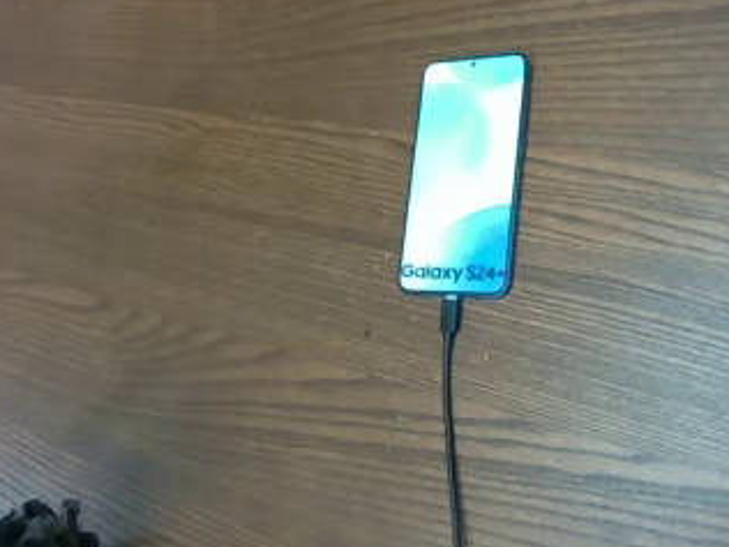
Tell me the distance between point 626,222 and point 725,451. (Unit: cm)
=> 13.9 cm or so.
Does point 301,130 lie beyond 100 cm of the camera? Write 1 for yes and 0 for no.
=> 0
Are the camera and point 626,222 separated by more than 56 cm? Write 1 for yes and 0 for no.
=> 0
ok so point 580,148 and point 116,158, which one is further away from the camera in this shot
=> Point 116,158 is farther.
